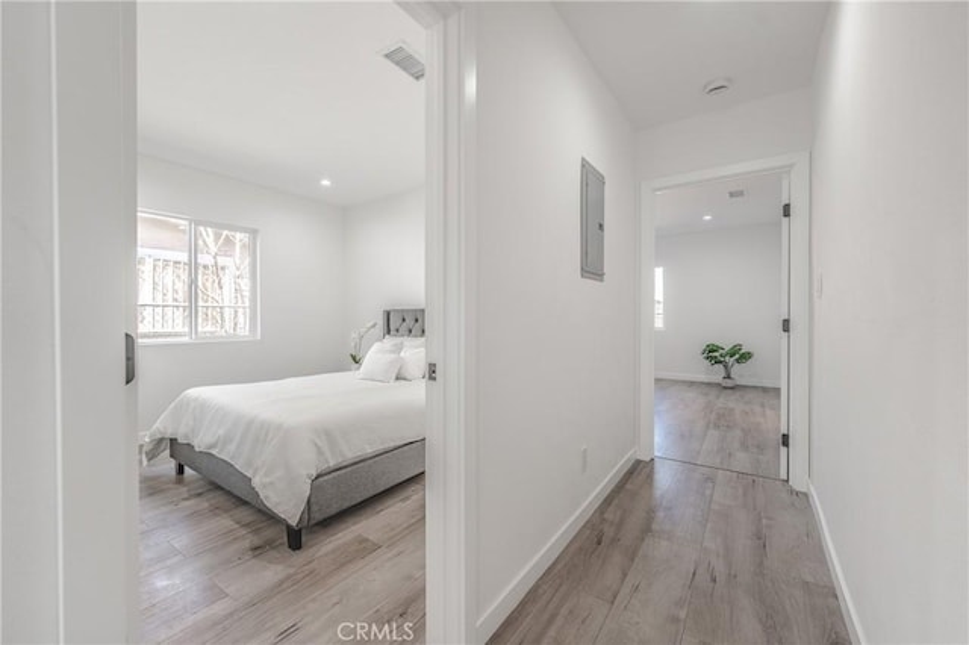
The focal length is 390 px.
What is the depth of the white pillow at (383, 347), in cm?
373.0
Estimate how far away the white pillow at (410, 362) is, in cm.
345.8
